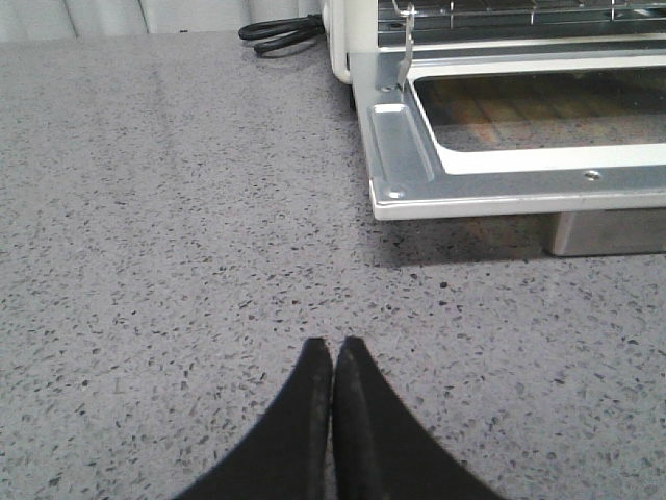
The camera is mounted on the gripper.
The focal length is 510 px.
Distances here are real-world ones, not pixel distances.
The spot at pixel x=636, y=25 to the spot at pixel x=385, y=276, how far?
309 millimeters.
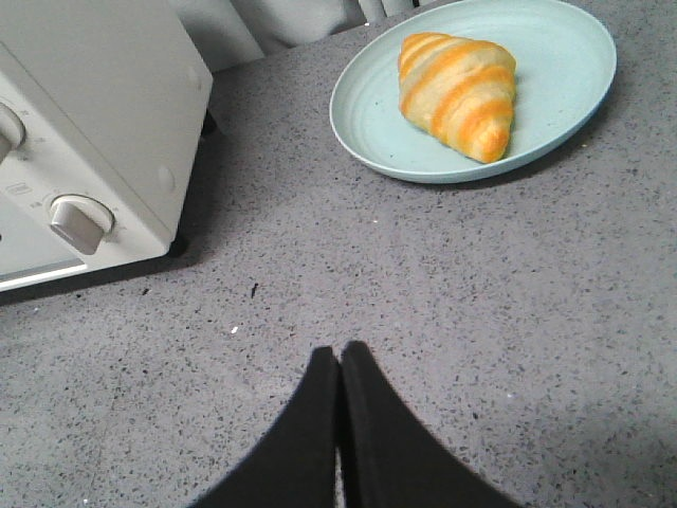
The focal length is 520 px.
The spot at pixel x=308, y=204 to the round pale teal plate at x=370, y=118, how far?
95 millimeters.
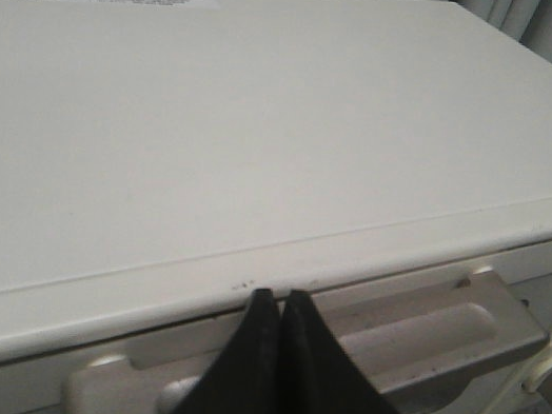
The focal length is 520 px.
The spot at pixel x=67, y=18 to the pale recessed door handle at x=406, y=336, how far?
210 millimeters.
